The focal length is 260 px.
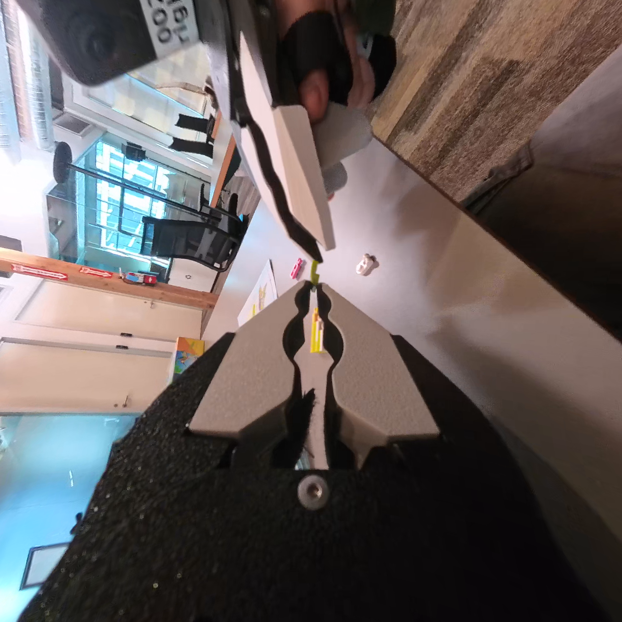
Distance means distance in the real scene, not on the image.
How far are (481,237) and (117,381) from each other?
4.672 meters

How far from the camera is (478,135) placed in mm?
877

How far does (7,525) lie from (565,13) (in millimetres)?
4900

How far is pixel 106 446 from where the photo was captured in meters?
3.218

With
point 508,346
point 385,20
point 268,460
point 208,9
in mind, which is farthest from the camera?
point 385,20

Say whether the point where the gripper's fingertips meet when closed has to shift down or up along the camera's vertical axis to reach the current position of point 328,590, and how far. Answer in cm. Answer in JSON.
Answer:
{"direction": "down", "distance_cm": 5.7}

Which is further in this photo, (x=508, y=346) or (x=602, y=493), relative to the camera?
(x=508, y=346)

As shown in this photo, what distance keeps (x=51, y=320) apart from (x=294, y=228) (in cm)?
519.9

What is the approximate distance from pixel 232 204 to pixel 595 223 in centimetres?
223.1

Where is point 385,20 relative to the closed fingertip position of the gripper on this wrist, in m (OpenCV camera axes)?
(0.046, -0.162, 0.007)

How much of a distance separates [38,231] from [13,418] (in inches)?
103.29

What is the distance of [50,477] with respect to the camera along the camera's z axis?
280.9 cm

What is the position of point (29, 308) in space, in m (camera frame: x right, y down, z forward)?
(-4.016, -0.035, 3.725)

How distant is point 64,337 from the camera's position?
3660mm

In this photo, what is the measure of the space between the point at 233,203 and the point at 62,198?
411.2 centimetres

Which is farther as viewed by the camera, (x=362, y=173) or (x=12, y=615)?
(x=12, y=615)

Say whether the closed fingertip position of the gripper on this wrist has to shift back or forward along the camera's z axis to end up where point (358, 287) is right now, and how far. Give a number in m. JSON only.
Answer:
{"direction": "forward", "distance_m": 0.031}

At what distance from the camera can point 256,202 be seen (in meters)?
3.319

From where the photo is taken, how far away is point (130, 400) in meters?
3.628

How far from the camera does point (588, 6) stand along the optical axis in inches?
26.87

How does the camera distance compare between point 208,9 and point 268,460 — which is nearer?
point 268,460

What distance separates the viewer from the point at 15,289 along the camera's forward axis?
373.8cm

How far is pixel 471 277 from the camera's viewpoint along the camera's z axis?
117mm

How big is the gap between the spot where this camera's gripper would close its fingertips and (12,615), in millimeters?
4121

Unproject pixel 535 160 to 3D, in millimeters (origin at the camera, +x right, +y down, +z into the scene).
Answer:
(159, -106, 185)

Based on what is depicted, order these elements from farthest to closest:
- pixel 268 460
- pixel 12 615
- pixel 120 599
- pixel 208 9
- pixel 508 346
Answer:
pixel 12 615
pixel 208 9
pixel 508 346
pixel 268 460
pixel 120 599

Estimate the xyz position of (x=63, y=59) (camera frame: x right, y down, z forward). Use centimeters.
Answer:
(-12.2, -12.4, 12.8)
